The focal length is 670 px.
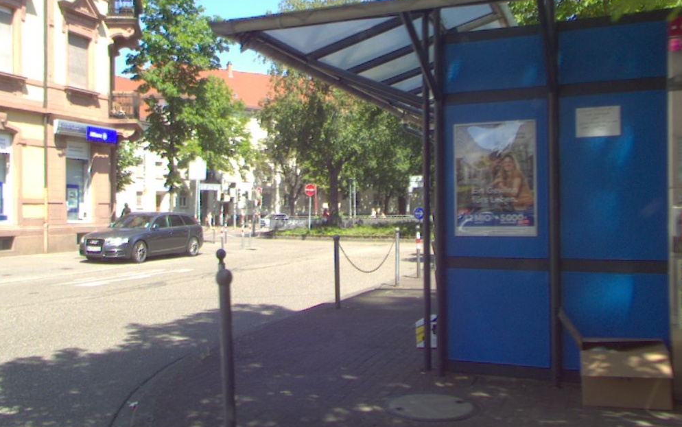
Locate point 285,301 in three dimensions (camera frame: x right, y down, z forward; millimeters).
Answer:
(-930, 1398, 11099)

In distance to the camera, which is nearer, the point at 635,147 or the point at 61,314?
the point at 635,147

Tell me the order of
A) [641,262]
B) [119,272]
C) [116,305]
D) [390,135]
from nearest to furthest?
[641,262] → [116,305] → [119,272] → [390,135]

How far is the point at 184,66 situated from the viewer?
29509 millimetres

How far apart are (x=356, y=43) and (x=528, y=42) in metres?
1.41

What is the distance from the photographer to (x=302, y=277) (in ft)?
48.5

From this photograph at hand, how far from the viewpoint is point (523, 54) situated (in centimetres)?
535

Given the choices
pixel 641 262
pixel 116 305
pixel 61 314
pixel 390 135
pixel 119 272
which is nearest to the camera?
pixel 641 262

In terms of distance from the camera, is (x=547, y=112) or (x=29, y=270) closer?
(x=547, y=112)

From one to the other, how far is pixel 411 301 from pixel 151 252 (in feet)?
37.8

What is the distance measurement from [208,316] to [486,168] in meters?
5.34

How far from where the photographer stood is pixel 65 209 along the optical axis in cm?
2237

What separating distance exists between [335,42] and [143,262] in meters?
14.8

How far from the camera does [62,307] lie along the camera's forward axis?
9859 millimetres

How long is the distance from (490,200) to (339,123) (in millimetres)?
27638

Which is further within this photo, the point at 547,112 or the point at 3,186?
the point at 3,186

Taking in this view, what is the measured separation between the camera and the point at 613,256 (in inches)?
204

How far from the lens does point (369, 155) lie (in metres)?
37.4

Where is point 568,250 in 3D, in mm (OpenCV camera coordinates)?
(1710, 268, 5289)

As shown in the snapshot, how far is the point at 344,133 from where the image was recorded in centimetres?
3326

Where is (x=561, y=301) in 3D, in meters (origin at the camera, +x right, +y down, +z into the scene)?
(1.62, 0.62, 5.15)

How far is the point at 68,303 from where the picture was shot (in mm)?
10386

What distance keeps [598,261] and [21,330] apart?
6.63m
